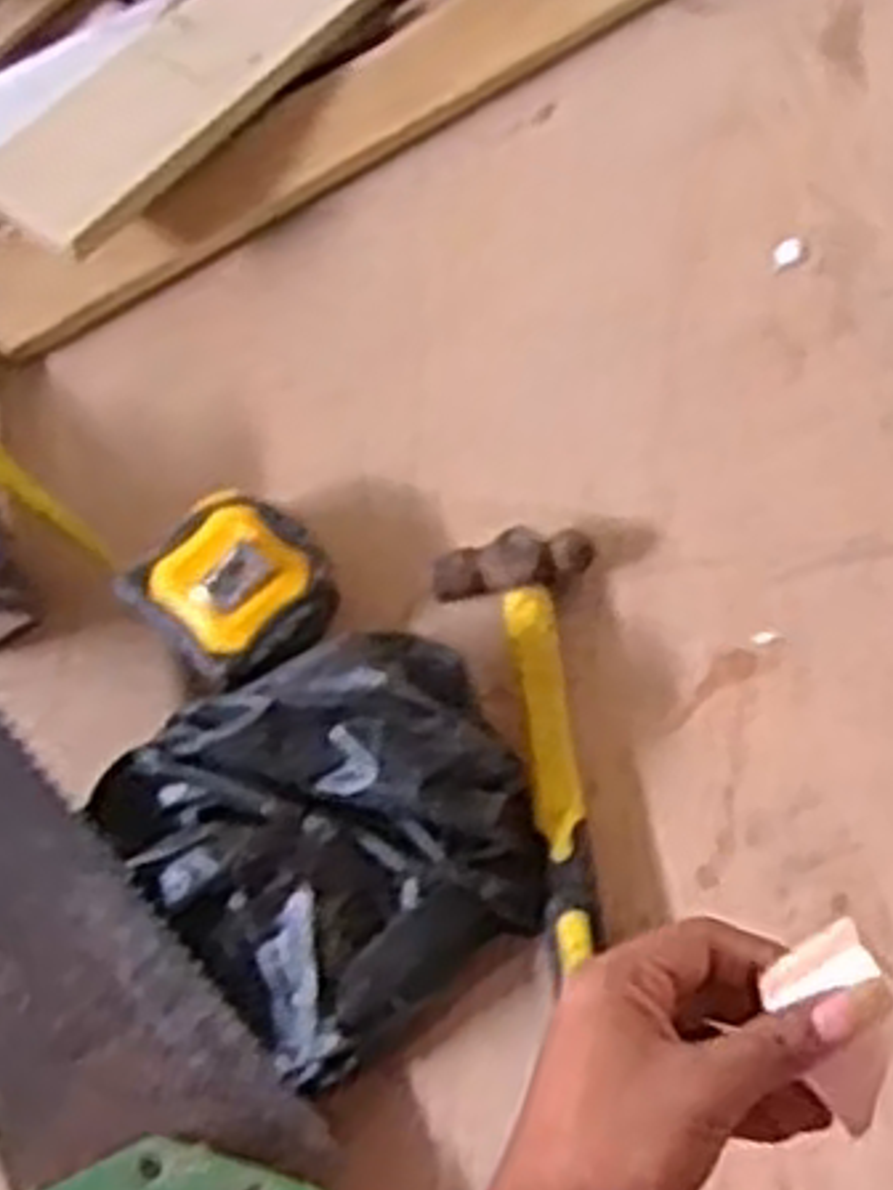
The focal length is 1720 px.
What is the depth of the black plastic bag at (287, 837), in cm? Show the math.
Edge pixels: (168, 717), (413, 1030)
Actual size ≈ 17.0 cm
Size in the image = √((413 − 168)² + (1030 − 717)²) = 397 px
Distance from the camera = focal length × actual size / size in the image = 1720 × 17.0 / 397 = 73.7 cm
